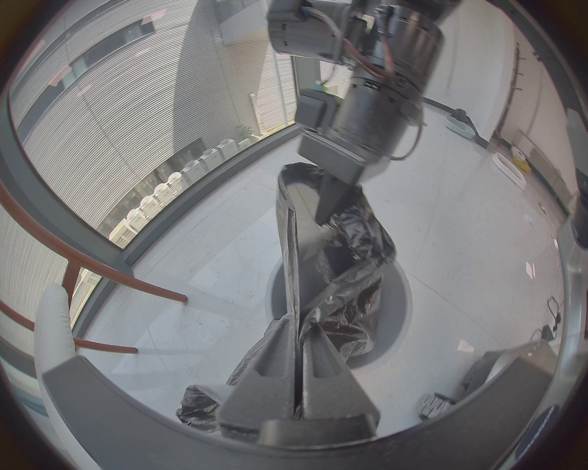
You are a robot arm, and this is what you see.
- The spot at (190,132) — depth? In inches, please.
- Approx. 23 inches.
- Judging from the image, how far is the spot at (174,358) from the spot at (438,203)? In inches, please.
- Approx. 49 inches.
- The spot at (438,203) — depth? In inches, please.
- Approx. 23 inches.
- Give the depth of the spot at (174,358) relative to the camera. In inches, please.
- Approx. 15 inches.
- What distance separates the spot at (152,204) from the camera? In inches, please.
- Approx. 24 inches.
- Need depth of the spot at (192,209) from the camera. In inches, please.
- Approx. 30 inches.
- What distance separates the spot at (190,132) from the spot at (192,209)? In inches, please.
- Approx. 15 inches.
